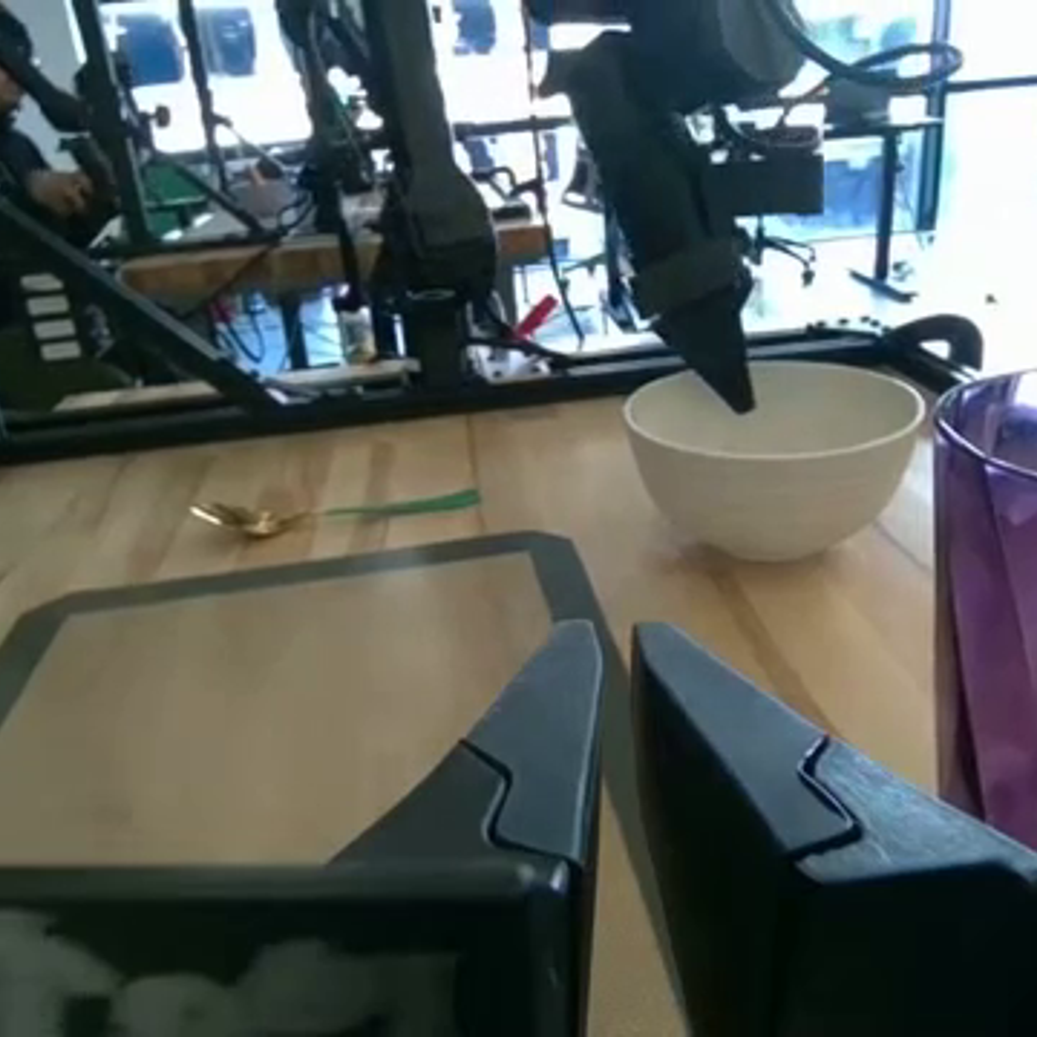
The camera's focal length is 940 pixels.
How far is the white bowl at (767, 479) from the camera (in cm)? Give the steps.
Real size ≈ 13.1 cm
Edge pixels: (642, 478), (913, 443)
Size in the image = √((913 - 642)² + (478 - 443)²) = 273 px
Distance = focal length × real size / size in the image = 940 × 13.1 / 273 = 45.1 cm
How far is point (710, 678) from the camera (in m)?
0.088
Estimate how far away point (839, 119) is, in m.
3.991
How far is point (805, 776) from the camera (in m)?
0.069
